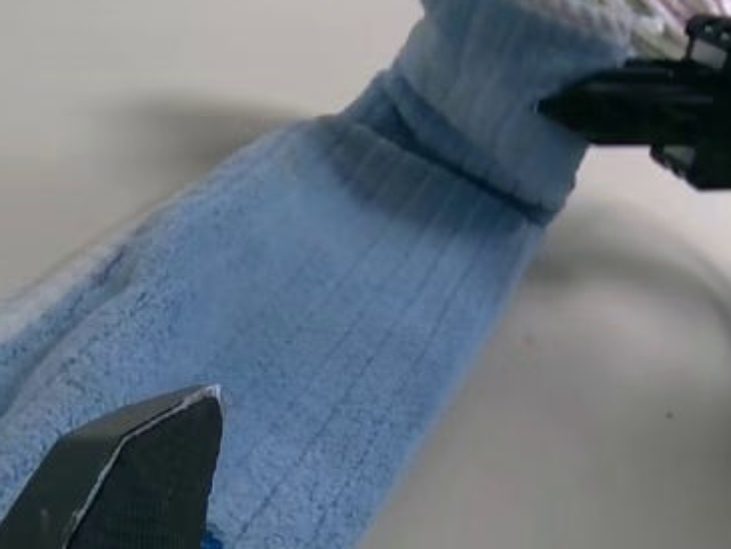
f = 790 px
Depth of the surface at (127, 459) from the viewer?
3.0 inches or so.
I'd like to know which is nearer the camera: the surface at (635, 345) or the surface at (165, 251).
It's the surface at (165, 251).
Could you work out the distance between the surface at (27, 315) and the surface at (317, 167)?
roughly 4.8 inches
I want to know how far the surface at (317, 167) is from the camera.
I'd say 11.2 inches.
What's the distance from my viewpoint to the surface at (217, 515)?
Around 6.5 inches.
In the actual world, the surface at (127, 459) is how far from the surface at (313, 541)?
About 4.1 inches, straight-line.
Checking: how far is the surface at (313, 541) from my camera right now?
Close to 6.8 inches.
